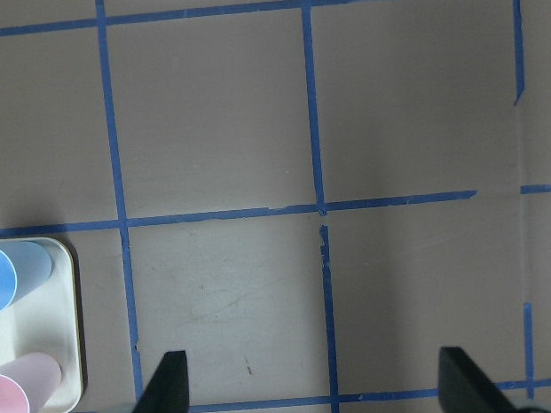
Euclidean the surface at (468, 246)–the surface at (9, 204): 55.6 cm
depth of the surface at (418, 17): 47.5 cm
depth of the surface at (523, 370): 50.4 cm
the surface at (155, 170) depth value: 49.7 cm
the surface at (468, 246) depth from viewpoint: 49.5 cm
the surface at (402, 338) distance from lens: 50.5 cm
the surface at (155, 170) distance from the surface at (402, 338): 36.1 cm
